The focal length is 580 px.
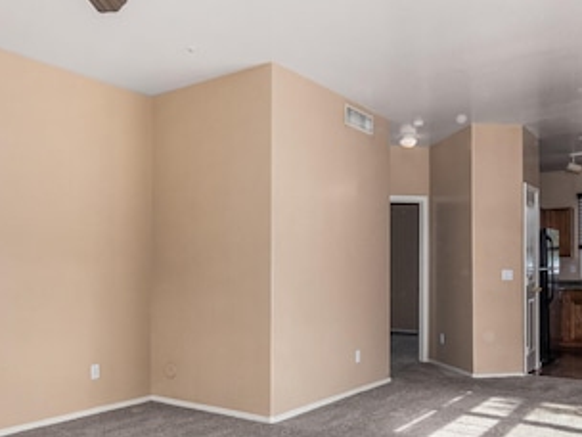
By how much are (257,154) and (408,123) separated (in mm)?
2394

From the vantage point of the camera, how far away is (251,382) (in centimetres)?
442

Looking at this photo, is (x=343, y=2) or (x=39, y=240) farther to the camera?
(x=39, y=240)

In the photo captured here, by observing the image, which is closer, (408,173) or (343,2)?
(343,2)

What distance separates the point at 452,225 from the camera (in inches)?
265

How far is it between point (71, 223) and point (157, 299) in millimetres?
1035

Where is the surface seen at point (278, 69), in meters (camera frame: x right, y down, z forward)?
(-0.11, -1.13, 4.62)

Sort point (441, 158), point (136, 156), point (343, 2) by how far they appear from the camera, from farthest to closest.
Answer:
point (441, 158) → point (136, 156) → point (343, 2)

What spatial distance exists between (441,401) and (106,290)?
3.08 metres

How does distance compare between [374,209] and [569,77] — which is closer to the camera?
[569,77]

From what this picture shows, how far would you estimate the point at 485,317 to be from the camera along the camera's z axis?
6.21 meters

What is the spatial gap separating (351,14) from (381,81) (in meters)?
1.32

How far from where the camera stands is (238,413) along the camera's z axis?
176 inches

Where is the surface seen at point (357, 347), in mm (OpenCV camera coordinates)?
(625, 1246, 5428)

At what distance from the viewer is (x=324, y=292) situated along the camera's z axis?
5013 millimetres

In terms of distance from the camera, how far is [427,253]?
23.8 feet

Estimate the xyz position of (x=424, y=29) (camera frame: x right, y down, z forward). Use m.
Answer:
(0.87, -1.22, 4.01)

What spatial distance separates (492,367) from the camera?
20.1 feet

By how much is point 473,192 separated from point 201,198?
3064 millimetres

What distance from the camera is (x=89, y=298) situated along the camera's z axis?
466 centimetres

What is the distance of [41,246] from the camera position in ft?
14.2

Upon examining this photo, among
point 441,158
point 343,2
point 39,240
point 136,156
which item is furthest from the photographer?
point 441,158

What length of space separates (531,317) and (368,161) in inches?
108
